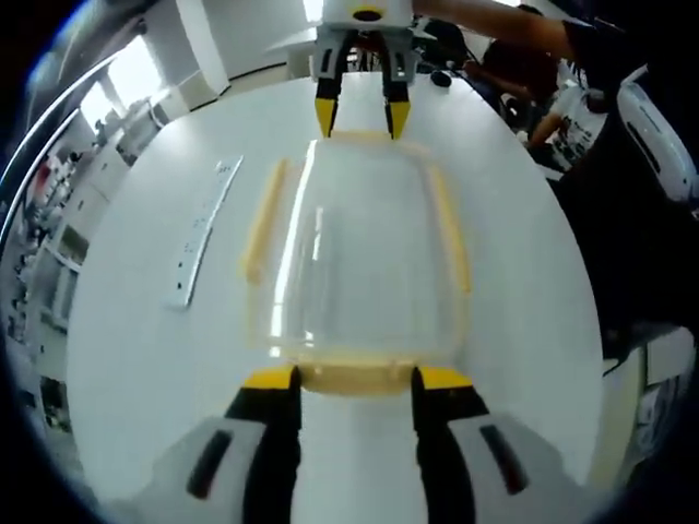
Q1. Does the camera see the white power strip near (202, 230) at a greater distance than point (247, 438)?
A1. Yes.

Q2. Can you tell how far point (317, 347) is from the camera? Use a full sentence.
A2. As far as I can tell, point (317, 347) is 172 millimeters from the camera.

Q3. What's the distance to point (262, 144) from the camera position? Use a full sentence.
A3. Point (262, 144) appears at a camera distance of 382 millimeters.

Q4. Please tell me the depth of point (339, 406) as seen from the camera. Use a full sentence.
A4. In this image, the depth of point (339, 406) is roughly 185 millimeters.

